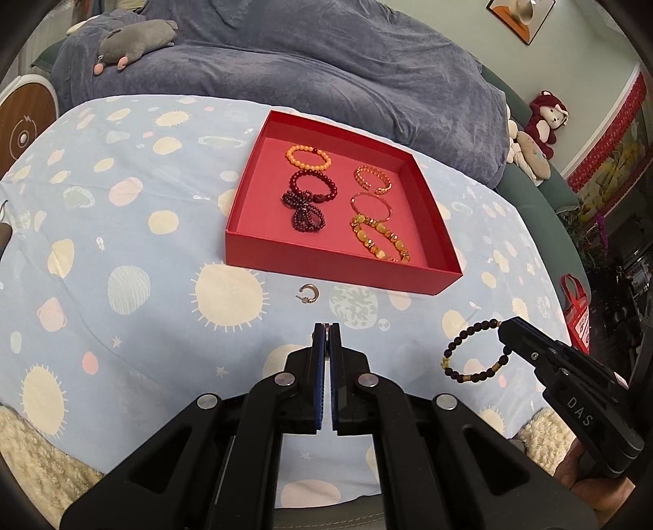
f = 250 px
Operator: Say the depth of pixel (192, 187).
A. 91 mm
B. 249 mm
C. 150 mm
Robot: B
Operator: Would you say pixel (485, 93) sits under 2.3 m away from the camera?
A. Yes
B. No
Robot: A
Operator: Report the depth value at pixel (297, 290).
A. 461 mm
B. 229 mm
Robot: B
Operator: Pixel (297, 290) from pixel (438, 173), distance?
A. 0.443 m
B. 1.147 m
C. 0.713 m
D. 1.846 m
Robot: A
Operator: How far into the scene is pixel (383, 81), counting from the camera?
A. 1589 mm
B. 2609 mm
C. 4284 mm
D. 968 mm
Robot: D
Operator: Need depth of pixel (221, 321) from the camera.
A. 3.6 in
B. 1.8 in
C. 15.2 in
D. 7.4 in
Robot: D
